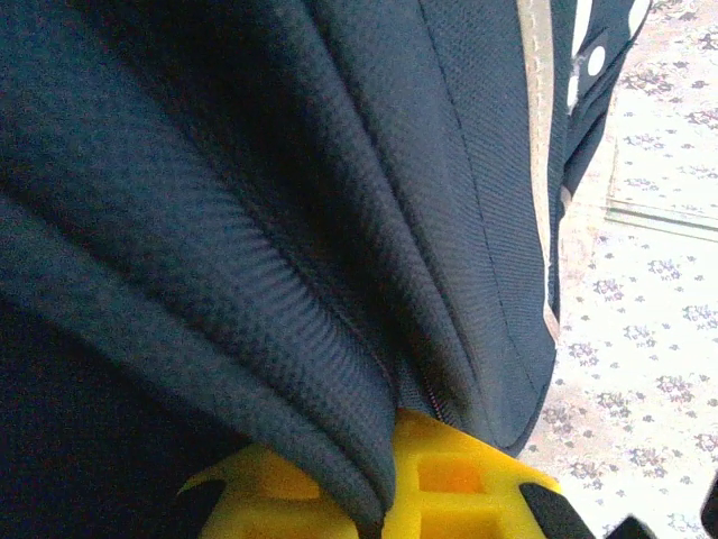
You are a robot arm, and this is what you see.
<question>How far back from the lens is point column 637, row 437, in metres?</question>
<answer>~0.659 metres</answer>
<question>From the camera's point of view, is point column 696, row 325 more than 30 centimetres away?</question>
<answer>yes</answer>
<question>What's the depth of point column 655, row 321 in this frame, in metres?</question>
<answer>~0.699 metres</answer>
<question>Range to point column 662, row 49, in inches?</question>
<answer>~17.2 inches</answer>
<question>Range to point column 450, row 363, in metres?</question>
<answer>~0.080 metres</answer>
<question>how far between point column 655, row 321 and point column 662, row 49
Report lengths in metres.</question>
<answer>~0.437 metres</answer>
